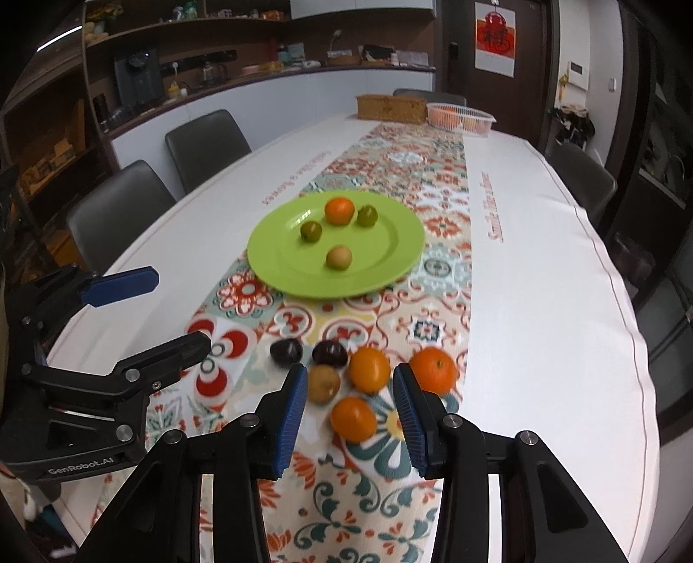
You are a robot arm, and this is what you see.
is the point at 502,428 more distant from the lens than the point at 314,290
No
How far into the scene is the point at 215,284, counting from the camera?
Around 302 millimeters
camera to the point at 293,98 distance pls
Around 1396 millimeters
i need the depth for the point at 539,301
Around 259 millimeters
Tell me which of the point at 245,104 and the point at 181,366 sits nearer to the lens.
The point at 181,366
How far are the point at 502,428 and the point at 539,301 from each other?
Around 165 millimeters
